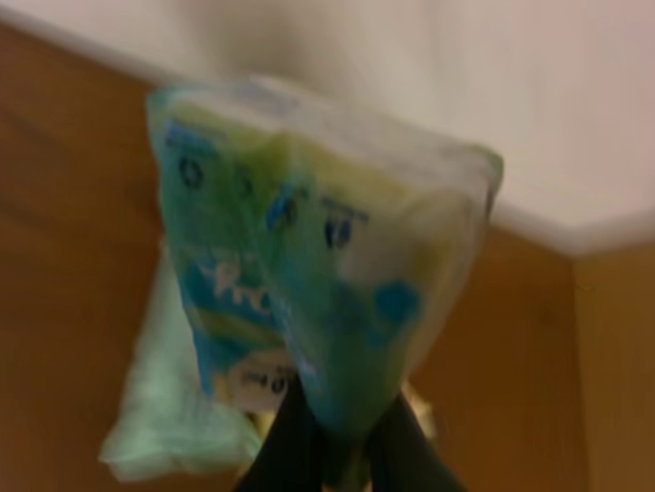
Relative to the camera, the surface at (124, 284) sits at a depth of 25.6 centimeters.
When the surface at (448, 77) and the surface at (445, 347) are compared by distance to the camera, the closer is the surface at (448, 77).
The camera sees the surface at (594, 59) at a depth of 25.9 centimeters.
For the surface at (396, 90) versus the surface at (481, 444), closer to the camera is the surface at (396, 90).
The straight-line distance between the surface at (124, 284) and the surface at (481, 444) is 32.1 centimeters.
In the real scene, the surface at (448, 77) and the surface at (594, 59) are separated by 8.5 centimeters, point to point.
